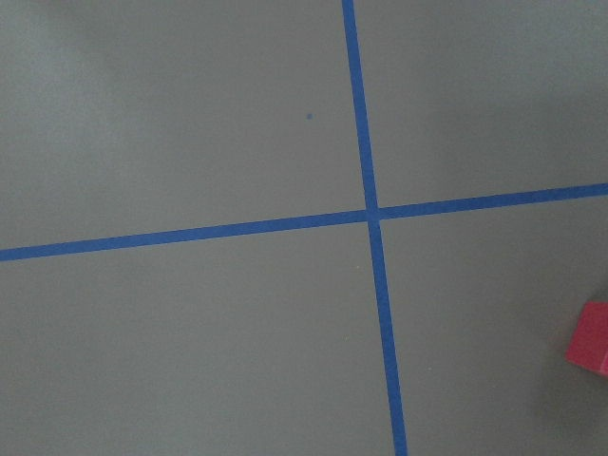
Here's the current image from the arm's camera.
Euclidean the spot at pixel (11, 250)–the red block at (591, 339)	48.3 cm.
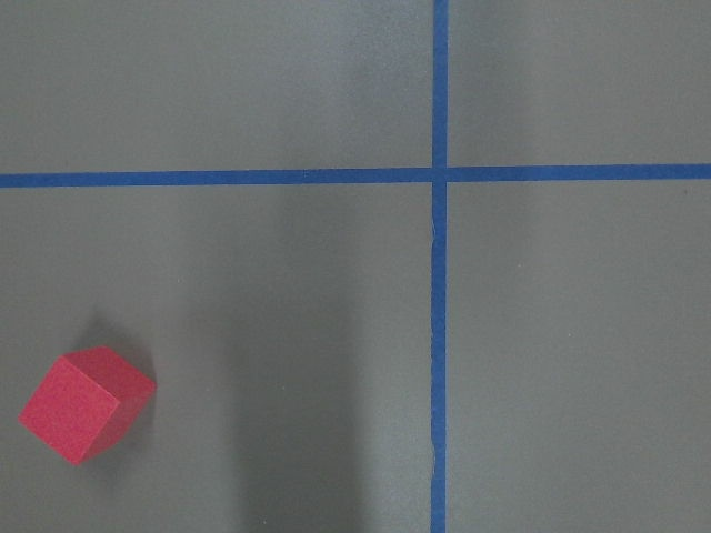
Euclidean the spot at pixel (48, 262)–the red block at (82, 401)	11.6 cm.
